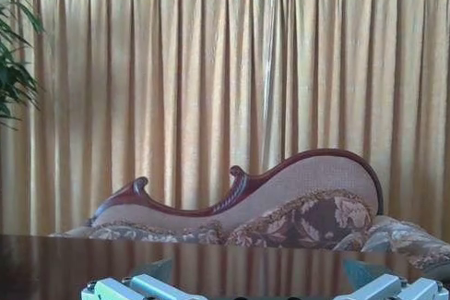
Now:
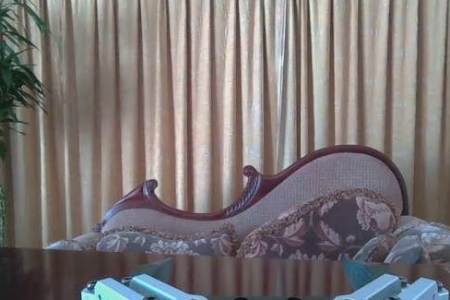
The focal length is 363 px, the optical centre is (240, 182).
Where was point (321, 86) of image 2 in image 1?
[305, 92]
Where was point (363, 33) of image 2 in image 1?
[346, 43]
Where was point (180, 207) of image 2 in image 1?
[168, 203]
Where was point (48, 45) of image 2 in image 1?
[41, 44]
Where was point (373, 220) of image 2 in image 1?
[350, 218]
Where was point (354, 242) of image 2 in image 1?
[332, 238]
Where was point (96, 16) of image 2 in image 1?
[89, 16]
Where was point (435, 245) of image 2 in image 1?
[404, 241]
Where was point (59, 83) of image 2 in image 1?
[51, 81]
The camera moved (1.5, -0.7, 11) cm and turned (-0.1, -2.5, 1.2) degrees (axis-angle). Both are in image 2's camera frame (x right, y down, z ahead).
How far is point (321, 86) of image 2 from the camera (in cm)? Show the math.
Match in image 1: (305, 92)
Lens distortion: small
With the camera's turn undone = (305, 92) rotated by (0.1, 2.5, -1.2) degrees = (320, 89)
Disparity in y = 89 - 86 = 3 px, too small to triangulate
Depth ≈ 240.5 cm
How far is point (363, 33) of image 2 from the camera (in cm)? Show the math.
Match in image 1: (346, 43)
Lens distortion: small
With the camera's turn undone = (346, 43) rotated by (0.1, 2.5, -1.2) degrees = (360, 38)
Disparity in y = 38 - 33 = 5 px, too small to triangulate
Depth ≈ 235.2 cm
